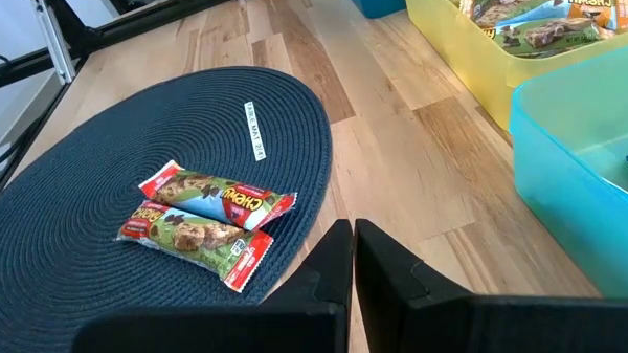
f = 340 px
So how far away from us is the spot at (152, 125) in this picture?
39.4 cm.
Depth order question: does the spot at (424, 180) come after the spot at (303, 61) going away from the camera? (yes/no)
No.
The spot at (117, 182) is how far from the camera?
33.8 cm.
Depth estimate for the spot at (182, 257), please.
24.6 cm.
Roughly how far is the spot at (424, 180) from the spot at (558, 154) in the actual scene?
9.3 cm.
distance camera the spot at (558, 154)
16.0 cm.
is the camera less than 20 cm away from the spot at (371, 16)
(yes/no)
No.
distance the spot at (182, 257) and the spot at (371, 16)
34.6 cm.
